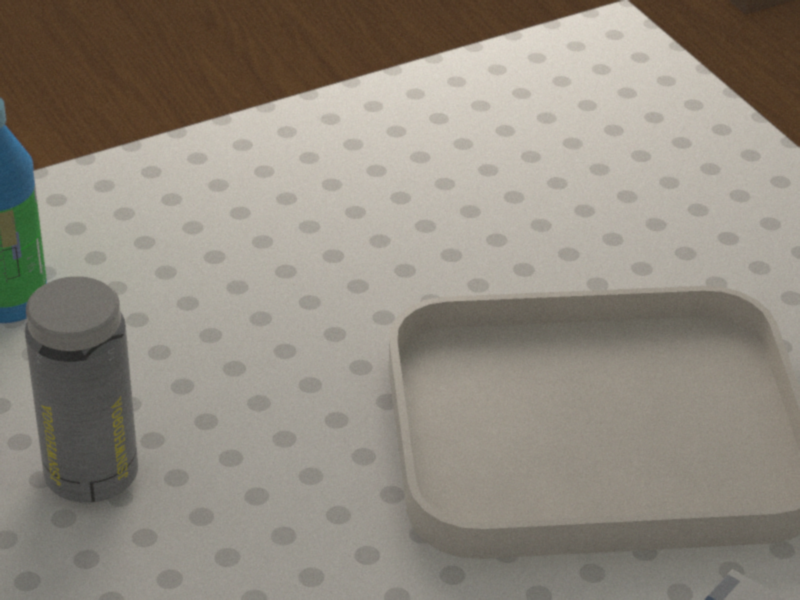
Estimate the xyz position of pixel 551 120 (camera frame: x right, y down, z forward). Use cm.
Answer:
(12.5, -14.8, 165.4)

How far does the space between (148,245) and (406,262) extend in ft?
0.64

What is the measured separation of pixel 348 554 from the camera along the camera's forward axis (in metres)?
1.28

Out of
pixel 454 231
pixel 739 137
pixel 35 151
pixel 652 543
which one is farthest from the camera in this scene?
pixel 35 151

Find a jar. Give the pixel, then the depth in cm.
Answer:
(81,389), 124.0 cm

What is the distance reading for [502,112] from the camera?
1.66 meters

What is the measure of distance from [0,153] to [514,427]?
1.305 ft

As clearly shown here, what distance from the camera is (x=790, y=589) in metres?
1.27

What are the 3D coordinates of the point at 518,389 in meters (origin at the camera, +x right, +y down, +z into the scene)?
(0.083, 0.063, 1.400)

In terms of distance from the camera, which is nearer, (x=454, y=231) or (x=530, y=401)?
(x=530, y=401)

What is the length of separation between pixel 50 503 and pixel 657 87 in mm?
666

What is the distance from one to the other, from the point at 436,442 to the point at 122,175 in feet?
1.27

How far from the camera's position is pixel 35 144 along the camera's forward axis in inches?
106.44

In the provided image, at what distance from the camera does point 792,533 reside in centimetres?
129.8

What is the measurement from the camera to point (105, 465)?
128.8 cm

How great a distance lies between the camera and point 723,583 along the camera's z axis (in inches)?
46.44

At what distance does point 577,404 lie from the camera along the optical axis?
139.0 cm

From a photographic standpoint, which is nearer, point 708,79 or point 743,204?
point 743,204
